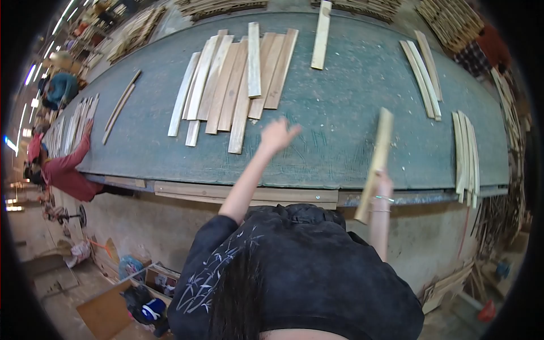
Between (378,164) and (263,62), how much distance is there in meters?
0.54

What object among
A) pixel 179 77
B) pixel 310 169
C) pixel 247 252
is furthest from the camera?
pixel 179 77

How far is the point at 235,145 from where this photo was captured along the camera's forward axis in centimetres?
56.8

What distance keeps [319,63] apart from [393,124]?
0.36 m

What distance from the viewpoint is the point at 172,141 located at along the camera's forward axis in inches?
24.36

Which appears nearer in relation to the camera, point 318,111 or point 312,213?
point 312,213

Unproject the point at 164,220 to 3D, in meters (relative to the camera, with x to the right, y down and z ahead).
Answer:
(-1.032, 0.474, 1.401)

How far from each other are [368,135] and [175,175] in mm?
714

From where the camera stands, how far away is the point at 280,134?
40.7 cm

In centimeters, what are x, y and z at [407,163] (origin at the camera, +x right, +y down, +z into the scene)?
(51.6, -2.9, 51.4)

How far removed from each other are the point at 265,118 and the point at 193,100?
30.4cm

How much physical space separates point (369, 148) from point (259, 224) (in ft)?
1.59

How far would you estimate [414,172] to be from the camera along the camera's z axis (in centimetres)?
50.6

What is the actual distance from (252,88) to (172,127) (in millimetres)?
365

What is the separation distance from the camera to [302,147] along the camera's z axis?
0.57m

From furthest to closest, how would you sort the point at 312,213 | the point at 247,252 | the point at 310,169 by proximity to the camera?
the point at 310,169 > the point at 312,213 > the point at 247,252

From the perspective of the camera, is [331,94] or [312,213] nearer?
[312,213]

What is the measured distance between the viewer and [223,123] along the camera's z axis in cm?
57.7

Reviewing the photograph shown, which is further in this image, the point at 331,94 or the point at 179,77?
the point at 179,77

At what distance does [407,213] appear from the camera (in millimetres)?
1182

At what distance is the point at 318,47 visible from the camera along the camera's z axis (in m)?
0.54

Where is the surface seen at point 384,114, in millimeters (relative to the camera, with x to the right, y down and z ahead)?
(408, -205, 508)

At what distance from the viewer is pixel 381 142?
1.538ft
